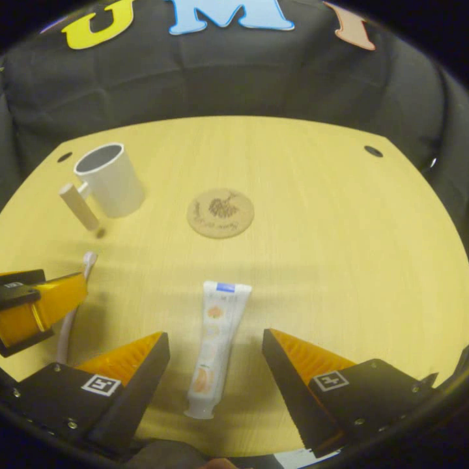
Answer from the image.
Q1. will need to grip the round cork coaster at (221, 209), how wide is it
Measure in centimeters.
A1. around 9.5 cm

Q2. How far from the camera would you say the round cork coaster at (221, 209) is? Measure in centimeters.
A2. around 29.8 cm

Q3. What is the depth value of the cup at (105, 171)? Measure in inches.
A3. around 8.7 in

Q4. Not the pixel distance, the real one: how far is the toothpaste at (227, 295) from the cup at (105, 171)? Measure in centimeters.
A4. around 22.0 cm

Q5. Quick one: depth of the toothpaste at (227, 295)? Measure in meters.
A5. around 0.211 m

